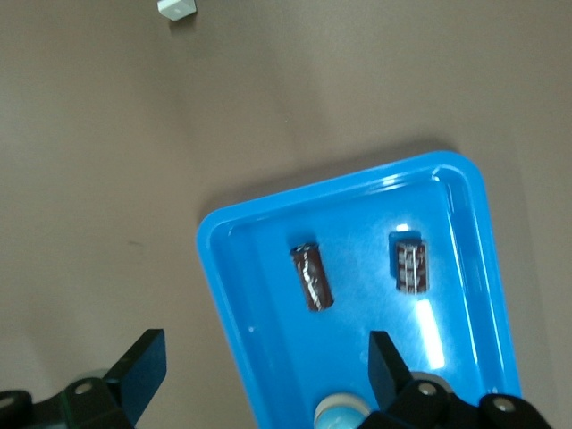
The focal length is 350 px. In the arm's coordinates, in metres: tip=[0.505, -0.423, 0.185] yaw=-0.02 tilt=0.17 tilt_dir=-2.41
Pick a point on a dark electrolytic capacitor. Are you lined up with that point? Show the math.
Dark electrolytic capacitor: pixel (307, 256)
Going straight down, the gripper lands at: (301, 243)
Offset right in the picture ≈ 0.006 m
Offset up in the picture ≈ -0.008 m
Picture right, in the arm's axes = (cos(yaw), sin(yaw)) = (cos(-0.02), sin(-0.02)) = (1.000, -0.020)
Picture up, in the arm's axes = (-sin(yaw), cos(yaw)) = (0.020, 1.000)
Move = offset right * picture right + offset up * picture up = 0.006 * (1.000, -0.020) + (-0.008) * (0.020, 1.000) = (0.006, -0.008) m
Goal = tip + move = (0.505, -0.423) + (0.006, -0.008) = (0.511, -0.431) m
Distance to move = sqrt(0.006^2 + (-0.008)^2) = 0.010 m
Lined up (within 0.02 m)? 0.010 < 0.02, so yes
